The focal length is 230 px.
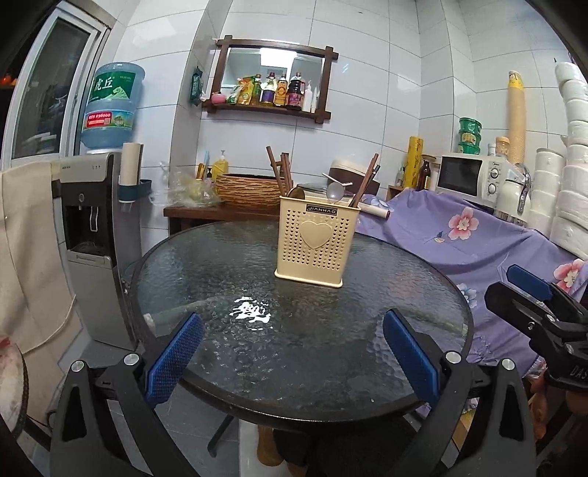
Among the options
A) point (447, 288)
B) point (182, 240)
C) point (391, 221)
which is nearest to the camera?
point (447, 288)

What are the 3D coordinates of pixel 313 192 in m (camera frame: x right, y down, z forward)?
(0.088, -0.239, 0.968)

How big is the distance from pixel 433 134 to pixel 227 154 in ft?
4.459

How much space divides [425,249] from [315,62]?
1307 millimetres

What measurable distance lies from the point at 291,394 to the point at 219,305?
0.184 m

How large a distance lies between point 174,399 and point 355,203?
3.263ft

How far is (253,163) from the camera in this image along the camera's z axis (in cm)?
129.6

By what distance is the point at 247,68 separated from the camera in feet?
3.523

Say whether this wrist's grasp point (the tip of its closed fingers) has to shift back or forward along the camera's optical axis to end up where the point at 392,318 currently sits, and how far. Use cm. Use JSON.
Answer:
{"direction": "back", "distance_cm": 2.9}

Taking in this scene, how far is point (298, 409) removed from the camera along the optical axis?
0.178 metres

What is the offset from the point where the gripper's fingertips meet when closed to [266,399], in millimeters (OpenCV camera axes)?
(-27, 118, 57)

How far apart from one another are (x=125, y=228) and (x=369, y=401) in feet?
3.444

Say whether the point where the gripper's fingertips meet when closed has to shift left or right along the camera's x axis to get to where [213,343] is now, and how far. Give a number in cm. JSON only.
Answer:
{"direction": "left", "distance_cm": 9.9}

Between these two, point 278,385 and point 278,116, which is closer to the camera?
point 278,385

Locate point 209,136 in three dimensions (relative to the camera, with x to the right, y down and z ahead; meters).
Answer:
(-0.517, -0.677, 1.197)

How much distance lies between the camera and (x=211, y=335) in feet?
0.865

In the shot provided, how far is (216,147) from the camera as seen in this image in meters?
1.228

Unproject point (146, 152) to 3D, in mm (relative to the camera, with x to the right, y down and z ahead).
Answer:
(-689, -440, 823)

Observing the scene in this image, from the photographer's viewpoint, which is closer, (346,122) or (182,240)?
(182,240)

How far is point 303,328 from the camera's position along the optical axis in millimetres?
305

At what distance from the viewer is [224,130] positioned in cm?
119.8

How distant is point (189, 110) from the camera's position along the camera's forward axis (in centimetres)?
93.7

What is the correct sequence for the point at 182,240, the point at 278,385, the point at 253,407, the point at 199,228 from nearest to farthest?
the point at 253,407
the point at 278,385
the point at 182,240
the point at 199,228

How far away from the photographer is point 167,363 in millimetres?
72

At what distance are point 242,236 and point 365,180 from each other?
388 mm

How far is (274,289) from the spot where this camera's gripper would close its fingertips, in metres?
0.273

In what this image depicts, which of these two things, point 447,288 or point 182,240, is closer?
point 447,288
